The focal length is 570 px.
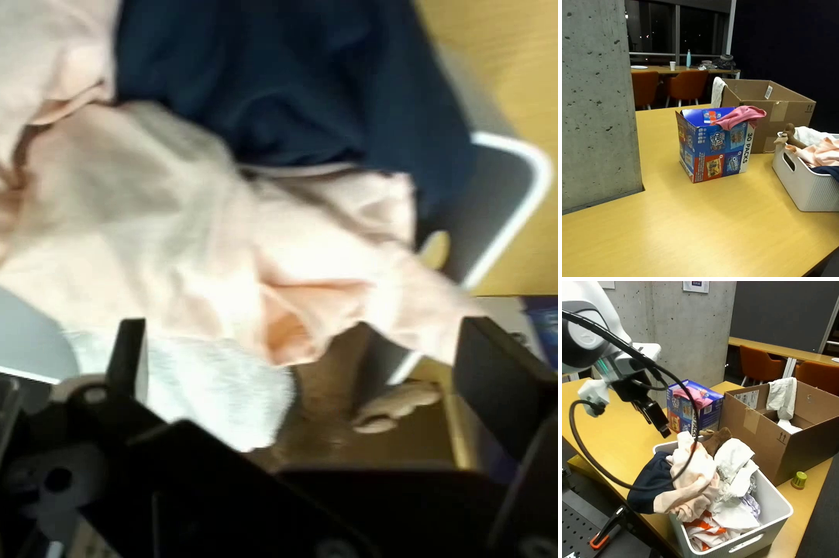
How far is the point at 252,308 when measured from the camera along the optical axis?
317 mm

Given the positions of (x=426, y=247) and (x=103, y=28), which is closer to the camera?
(x=103, y=28)

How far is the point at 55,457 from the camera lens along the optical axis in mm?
107

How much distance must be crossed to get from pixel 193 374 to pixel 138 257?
0.142m

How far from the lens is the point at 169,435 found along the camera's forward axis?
90 mm

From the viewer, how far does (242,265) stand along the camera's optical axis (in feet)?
0.965

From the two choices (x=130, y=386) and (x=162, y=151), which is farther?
(x=162, y=151)

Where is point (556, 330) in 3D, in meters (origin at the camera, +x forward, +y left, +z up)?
(0.554, -0.248, -0.047)

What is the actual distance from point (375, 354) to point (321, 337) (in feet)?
0.382

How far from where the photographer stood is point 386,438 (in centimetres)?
45.4

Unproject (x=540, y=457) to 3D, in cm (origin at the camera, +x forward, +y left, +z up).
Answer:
(9.5, -4.0, -2.8)

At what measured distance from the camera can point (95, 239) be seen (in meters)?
0.269

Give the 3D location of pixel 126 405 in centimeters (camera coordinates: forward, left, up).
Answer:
(10.5, 2.9, -2.4)

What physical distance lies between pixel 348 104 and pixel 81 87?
0.404 ft

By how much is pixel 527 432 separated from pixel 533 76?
374 millimetres

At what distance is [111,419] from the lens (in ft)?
0.326

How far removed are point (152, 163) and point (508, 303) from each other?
1.419ft

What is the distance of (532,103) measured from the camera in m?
0.452

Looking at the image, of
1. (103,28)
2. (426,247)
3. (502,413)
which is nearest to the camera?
(502,413)

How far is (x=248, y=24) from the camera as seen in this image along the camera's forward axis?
25.4 cm

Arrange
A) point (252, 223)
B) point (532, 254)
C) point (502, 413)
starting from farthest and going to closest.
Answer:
point (532, 254) > point (252, 223) > point (502, 413)

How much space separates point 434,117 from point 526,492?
0.719 feet
